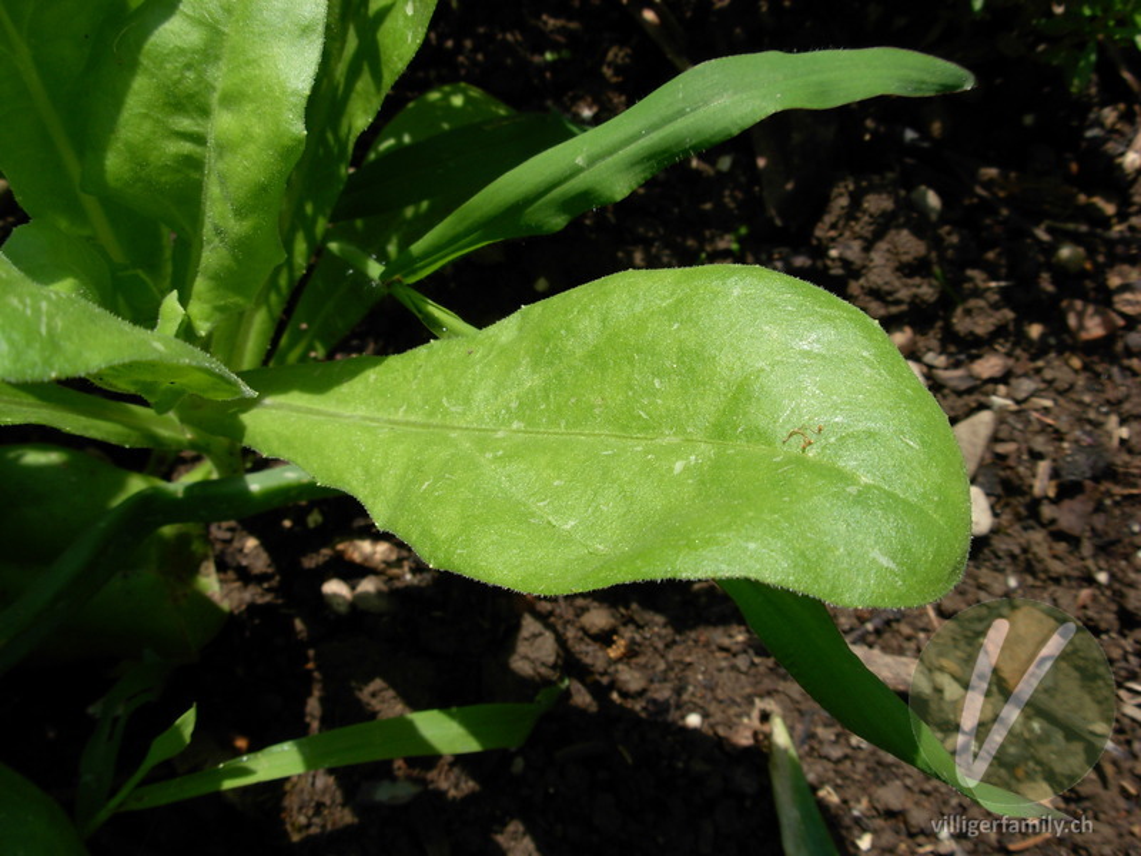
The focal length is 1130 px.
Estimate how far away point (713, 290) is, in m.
0.130
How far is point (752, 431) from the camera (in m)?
0.123
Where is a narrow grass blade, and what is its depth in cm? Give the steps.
Location: (668, 137)
Endpoints: (390, 266), (942, 60)
Size in the image = √((942 - 390)² + (266 - 60)²) = 589 px
True size ≈ 7.6 cm
Distance = focal length × true size / size in the image = 1130 × 7.6 / 589 = 14.6 cm
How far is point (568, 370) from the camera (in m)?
0.138
